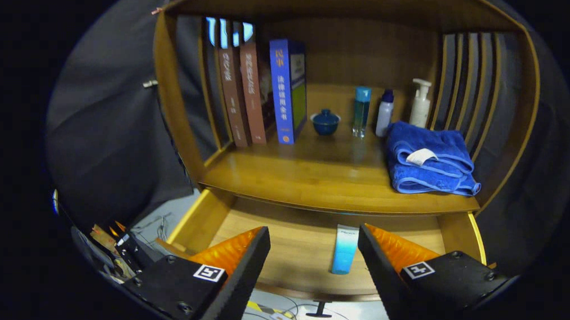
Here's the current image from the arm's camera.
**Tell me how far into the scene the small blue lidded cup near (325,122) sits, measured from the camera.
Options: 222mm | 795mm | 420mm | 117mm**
420mm

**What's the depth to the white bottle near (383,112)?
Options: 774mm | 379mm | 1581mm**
379mm

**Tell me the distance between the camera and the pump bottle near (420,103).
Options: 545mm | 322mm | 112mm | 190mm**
322mm

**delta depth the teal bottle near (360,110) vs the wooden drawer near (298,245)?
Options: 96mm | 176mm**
96mm

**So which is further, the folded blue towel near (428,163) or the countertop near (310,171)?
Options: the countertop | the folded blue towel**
the countertop

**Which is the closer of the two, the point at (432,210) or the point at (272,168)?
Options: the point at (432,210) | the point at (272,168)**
the point at (432,210)

